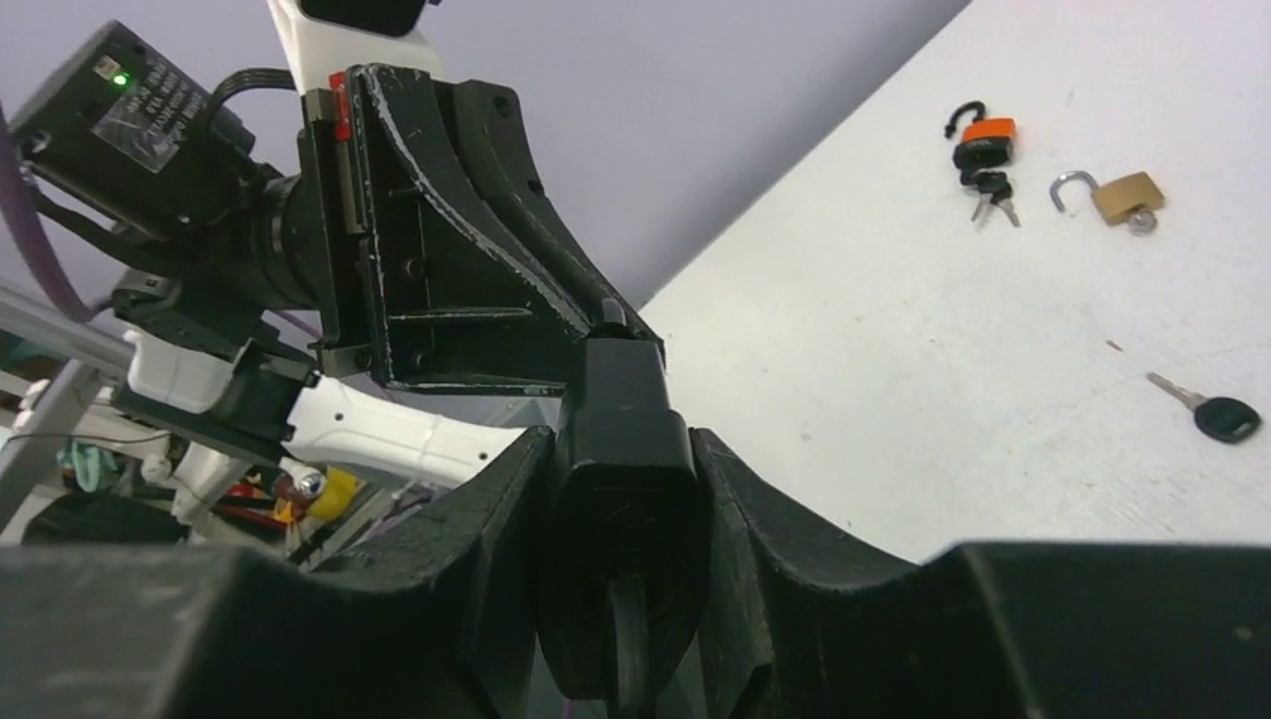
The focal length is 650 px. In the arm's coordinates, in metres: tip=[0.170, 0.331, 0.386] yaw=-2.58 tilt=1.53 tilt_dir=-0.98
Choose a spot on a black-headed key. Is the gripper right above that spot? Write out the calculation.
Black-headed key: pixel (1229, 420)
Going straight down, the gripper lands at: (1004, 692)
Offset right in the picture ≈ 0.169 m
Offset up in the picture ≈ 0.128 m
Picture right, in the arm's axes = (cos(yaw), sin(yaw)) = (cos(-2.58), sin(-2.58)) = (-0.846, -0.533)
Picture up, in the arm's axes = (-sin(yaw), cos(yaw)) = (0.533, -0.846)
Move = offset right × picture right + offset up × picture up = 0.169 × (-0.846, -0.533) + 0.128 × (0.533, -0.846) = (-0.075, -0.198) m
New position = tip + move = (0.170, 0.331) + (-0.075, -0.198) = (0.095, 0.133) m
Distance to move = √((-0.075)² + (-0.198)²) = 0.212 m
Lined up (within 0.02 m)? 0.212 ≥ 0.02, so no
